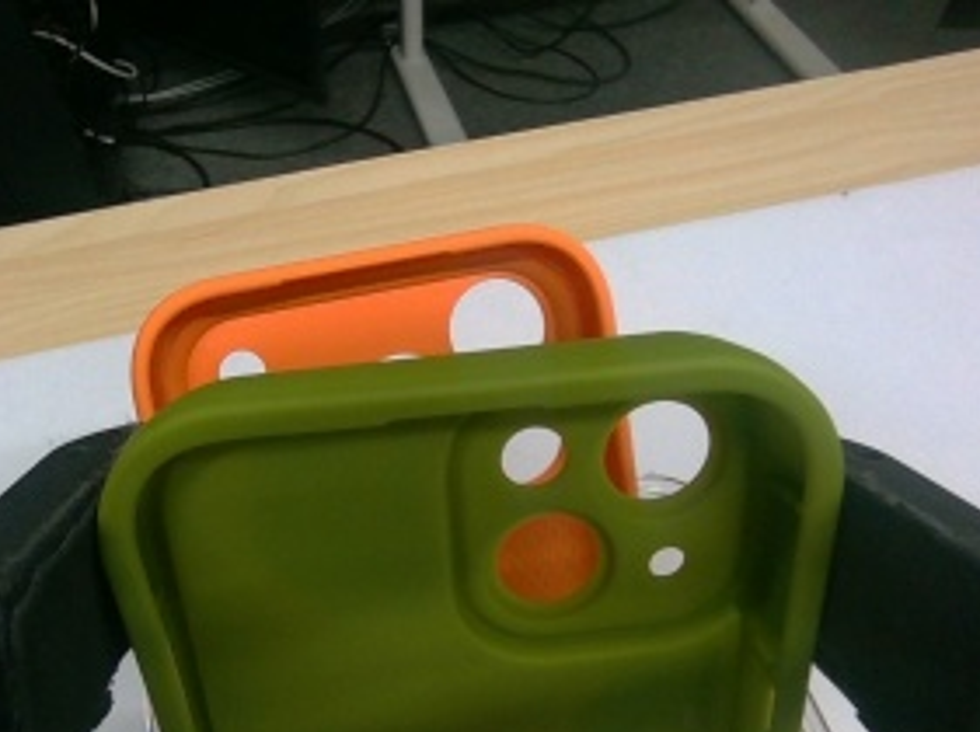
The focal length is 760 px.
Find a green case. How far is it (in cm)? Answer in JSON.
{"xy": [399, 691], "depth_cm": 9.1}
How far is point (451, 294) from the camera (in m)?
0.119
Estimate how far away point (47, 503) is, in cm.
7.5
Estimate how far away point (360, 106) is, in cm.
149.9
